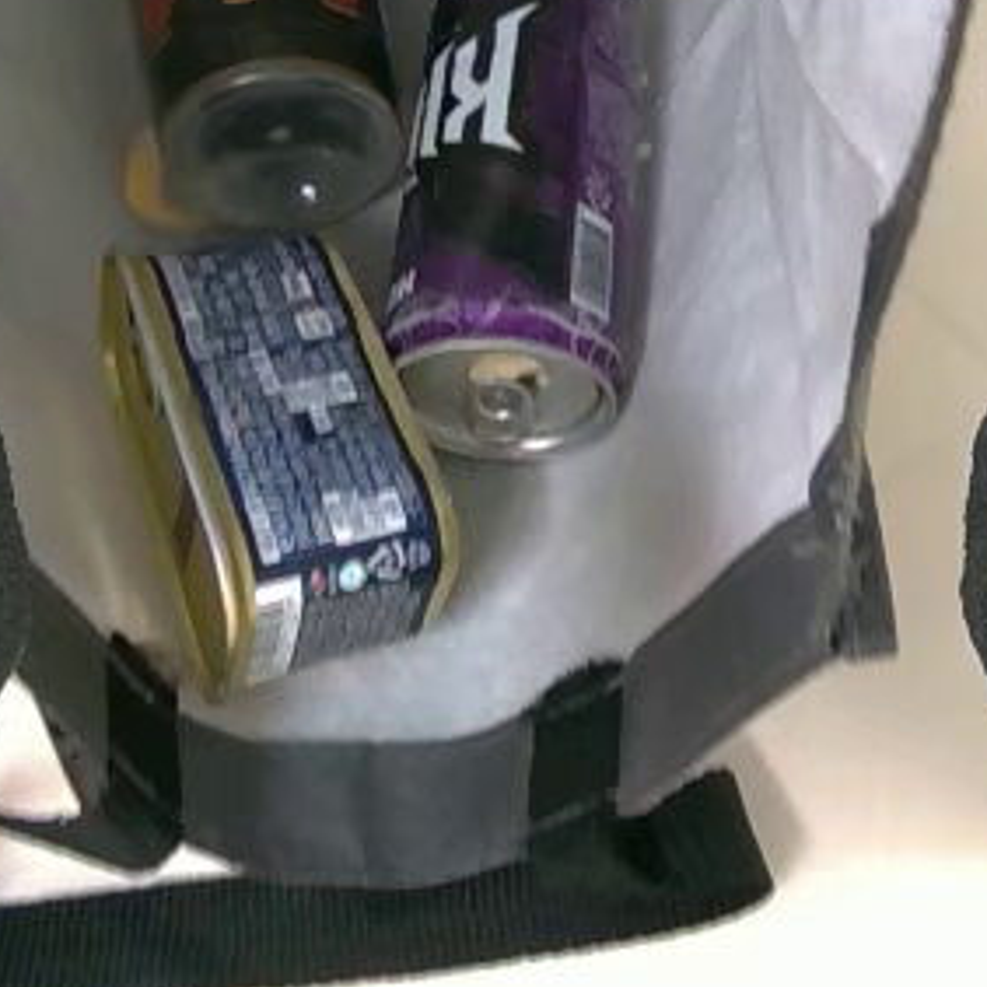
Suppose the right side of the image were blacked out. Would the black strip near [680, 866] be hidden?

Yes

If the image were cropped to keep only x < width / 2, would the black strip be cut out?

Yes

